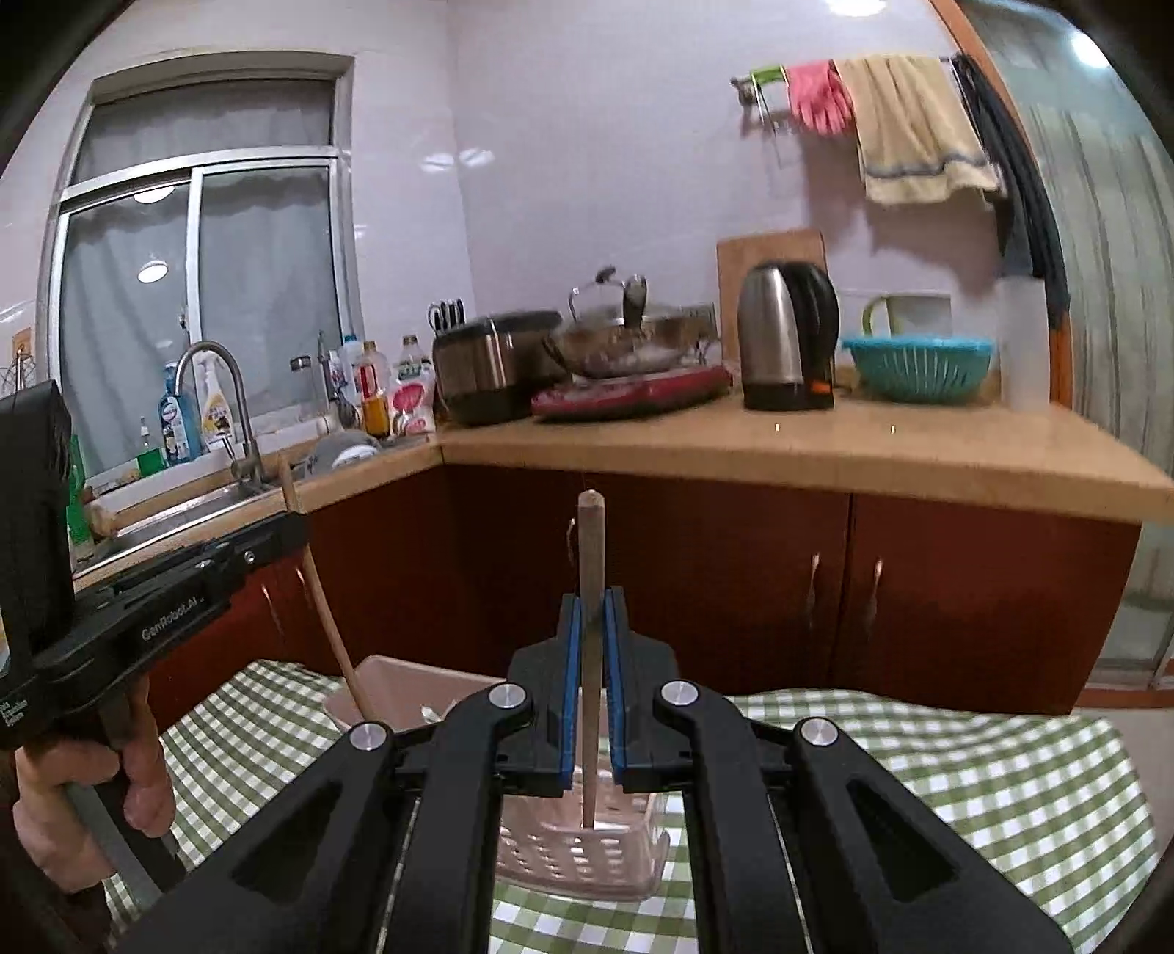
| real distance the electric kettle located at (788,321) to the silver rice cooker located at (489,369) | 58.6 cm |
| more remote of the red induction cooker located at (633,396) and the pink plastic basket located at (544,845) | the red induction cooker |
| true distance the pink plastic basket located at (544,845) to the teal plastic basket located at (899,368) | 71.1 cm |
